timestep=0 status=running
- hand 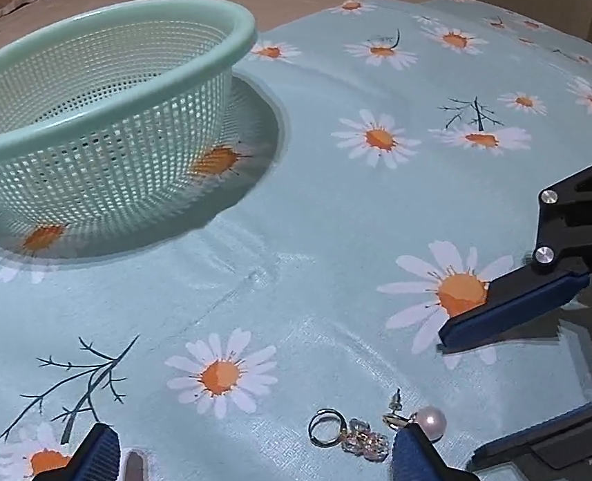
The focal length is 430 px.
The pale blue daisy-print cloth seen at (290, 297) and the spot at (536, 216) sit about 146 mm from each other.
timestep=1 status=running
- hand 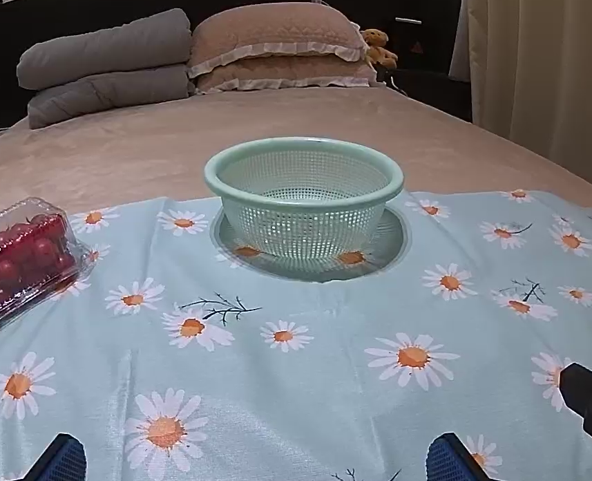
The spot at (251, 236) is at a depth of 419 mm.
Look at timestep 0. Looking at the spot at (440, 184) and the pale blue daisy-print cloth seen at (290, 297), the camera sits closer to the pale blue daisy-print cloth seen at (290, 297).
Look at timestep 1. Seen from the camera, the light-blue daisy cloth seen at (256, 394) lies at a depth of 269 mm.
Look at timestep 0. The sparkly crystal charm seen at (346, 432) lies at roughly 132 mm from the camera.
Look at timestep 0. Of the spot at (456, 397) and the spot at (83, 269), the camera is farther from the spot at (83, 269).
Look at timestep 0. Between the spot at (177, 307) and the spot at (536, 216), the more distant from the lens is the spot at (536, 216).
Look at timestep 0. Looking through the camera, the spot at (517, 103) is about 299 mm away.
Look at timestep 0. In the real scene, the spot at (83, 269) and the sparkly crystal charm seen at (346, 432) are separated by 139 mm, point to point.
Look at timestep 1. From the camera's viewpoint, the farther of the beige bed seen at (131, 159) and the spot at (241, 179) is the beige bed seen at (131, 159).
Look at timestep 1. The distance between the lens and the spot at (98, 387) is 264 mm.
